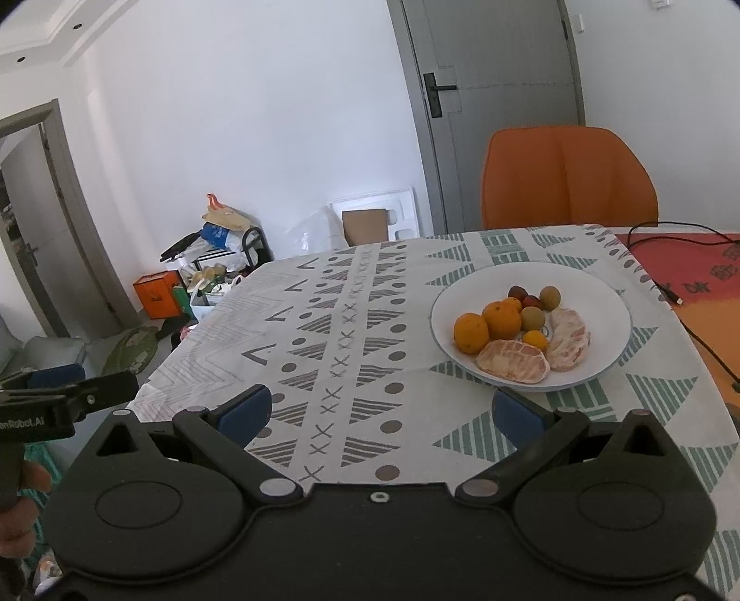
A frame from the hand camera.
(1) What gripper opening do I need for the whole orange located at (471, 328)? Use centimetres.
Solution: Approx. 3.3 centimetres.
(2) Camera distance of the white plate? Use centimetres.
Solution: Approx. 31.6 centimetres.
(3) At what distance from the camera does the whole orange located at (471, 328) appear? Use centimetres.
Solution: Approx. 31.4 centimetres.
